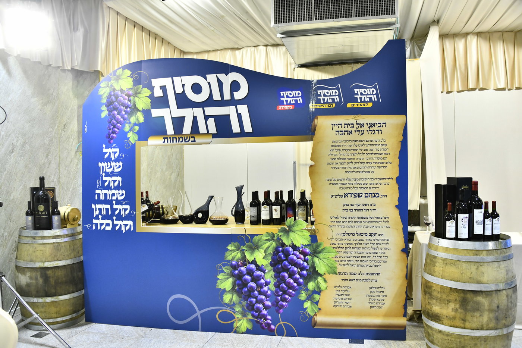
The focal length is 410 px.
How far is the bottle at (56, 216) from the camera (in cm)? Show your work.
Edge pixels: (55, 200), (57, 229)
Actual span ≈ 27.3 cm
Span in the image = √((57 − 55)² + (229 − 200)²) = 29 px
Distance from the camera = focal length × actual span / span in the image = 410 × 27.3 / 29 = 386.0 cm
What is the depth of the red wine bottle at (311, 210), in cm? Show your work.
Edge pixels: (310, 199), (312, 225)
Actual span ≈ 23.4 cm
Span in the image = √((312 − 310)² + (225 − 199)²) = 26 px
Distance from the camera = focal length × actual span / span in the image = 410 × 23.4 / 26 = 369.0 cm
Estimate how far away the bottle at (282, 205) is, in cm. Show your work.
Edge pixels: (281, 190), (284, 223)
Actual span ≈ 31.2 cm
Span in the image = √((284 − 281)² + (223 − 190)²) = 33 px
Distance from the camera = focal length × actual span / span in the image = 410 × 31.2 / 33 = 387.6 cm
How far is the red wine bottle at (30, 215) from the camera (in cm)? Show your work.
Edge pixels: (29, 200), (29, 230)
Actual span ≈ 27.8 cm
Span in the image = 230 − 200 = 30 px
Distance from the camera = focal length × actual span / span in the image = 410 × 27.8 / 30 = 379.9 cm
